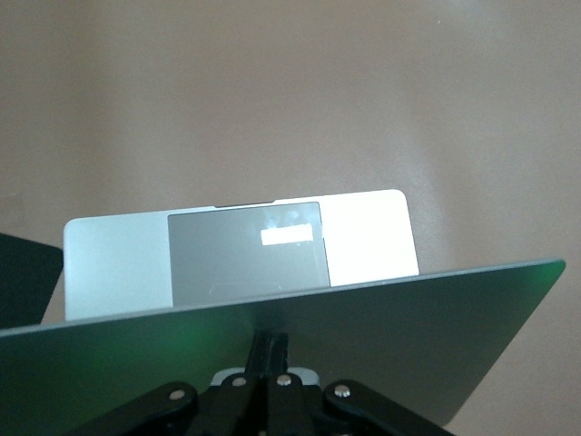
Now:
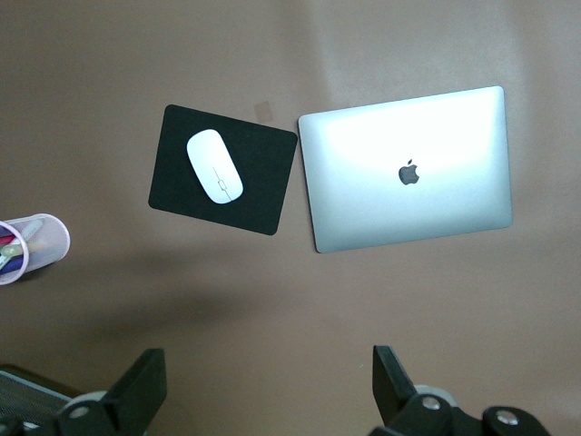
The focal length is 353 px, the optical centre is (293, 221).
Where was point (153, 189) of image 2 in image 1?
out of view
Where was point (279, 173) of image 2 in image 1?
[17, 322]
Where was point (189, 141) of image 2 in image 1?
out of view
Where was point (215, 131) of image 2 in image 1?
out of view
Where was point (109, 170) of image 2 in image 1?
out of view
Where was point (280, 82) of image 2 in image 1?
[50, 164]
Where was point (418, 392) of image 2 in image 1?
on the gripper
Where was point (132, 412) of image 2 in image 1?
on the gripper
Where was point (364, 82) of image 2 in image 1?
[191, 174]
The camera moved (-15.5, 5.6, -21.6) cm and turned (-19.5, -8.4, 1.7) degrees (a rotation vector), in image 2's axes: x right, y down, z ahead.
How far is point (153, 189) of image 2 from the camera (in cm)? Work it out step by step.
In image 1: out of view, so can't triangulate
Estimated depth ≈ 54.5 cm
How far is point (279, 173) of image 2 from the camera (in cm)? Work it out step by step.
In image 1: (17, 322)
Lens distortion: small
With the camera's turn undone = (17, 322) rotated by (19.5, 8.4, -1.7) degrees = (102, 202)
Shift in x = 102 − 279 = -177 px
Pixels from centre = 102 − 293 = -191 px
Depth = (focal length × move right − pixels from centre × move ahead) ÷ shift = (353 × (-15.5) − (-191) × (-21.6)) ÷ (-177) = (-5471.5 − 4125.6) ÷ (-177) = -9597.1 ÷ (-177) = 54.2 cm
